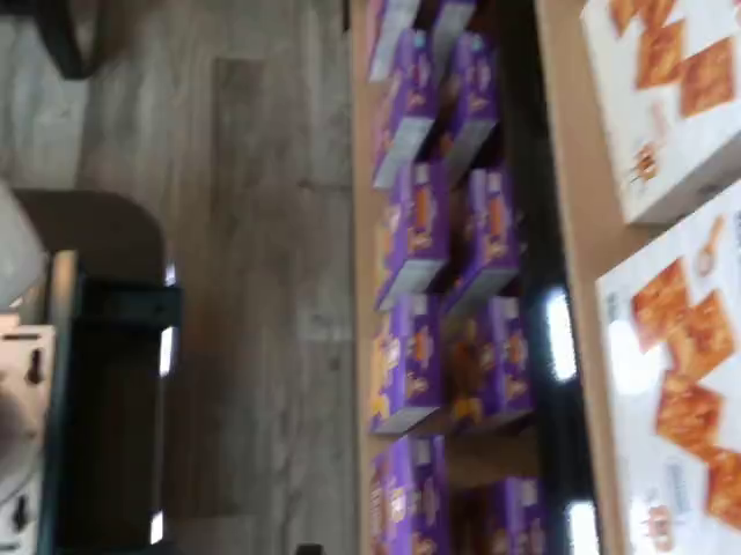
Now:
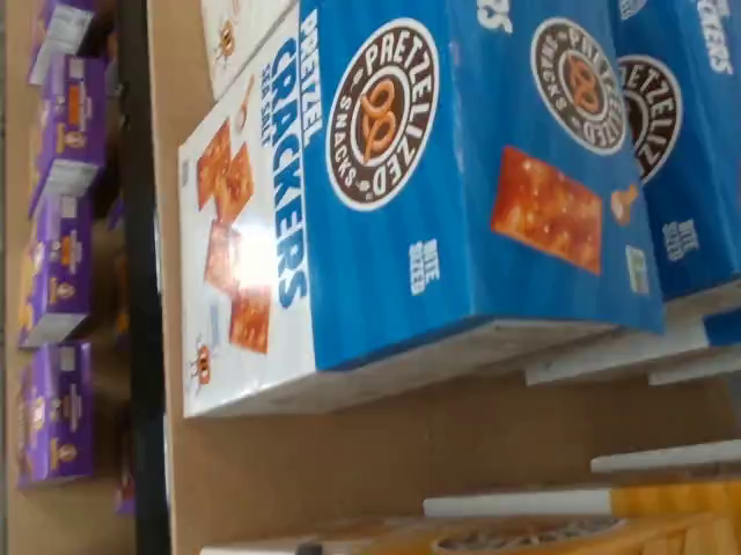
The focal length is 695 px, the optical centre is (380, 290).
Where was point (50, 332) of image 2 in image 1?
[402, 421]
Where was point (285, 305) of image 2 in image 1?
out of view
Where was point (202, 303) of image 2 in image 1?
[652, 456]
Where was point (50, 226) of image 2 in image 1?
[405, 323]
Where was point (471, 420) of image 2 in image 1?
out of view
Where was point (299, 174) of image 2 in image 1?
out of view
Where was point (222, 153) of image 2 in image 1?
[674, 296]
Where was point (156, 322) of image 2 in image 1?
[579, 461]
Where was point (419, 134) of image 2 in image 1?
out of view
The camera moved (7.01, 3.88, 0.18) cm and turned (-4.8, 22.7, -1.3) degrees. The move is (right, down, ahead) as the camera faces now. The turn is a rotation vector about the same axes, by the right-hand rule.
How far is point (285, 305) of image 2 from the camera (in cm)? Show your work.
Same point in image 1: out of view, so can't triangulate
Estimated depth ≈ 24.5 cm
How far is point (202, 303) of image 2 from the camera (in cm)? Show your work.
Same point in image 1: (652, 456)
Lens distortion: small
With the camera's turn undone = (652, 456) rotated by (4.8, -22.7, 1.3) degrees = (359, 388)
Parallax in x = 359 - 202 = 157 px
Pixels from centre = 359 - 380 = -21 px
Depth = (focal length * move right - pixels from centre * move ahead) / parallax = (695 * 7.01 - (-21) * 0.18) / 157 = (4871.95 - (-3.78)) / 157 = 4875.73 / 157 = 31.1 cm
